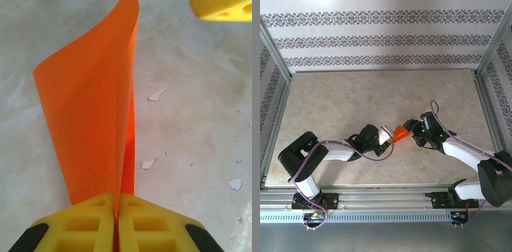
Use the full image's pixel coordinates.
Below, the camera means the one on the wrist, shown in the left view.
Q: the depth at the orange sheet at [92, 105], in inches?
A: 5.4in
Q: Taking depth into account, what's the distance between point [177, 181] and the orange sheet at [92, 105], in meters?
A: 0.073m
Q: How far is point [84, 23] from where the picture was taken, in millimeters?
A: 187mm
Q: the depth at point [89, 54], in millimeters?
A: 149mm
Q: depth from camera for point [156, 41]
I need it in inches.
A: 7.1in
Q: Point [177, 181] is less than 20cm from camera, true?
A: Yes
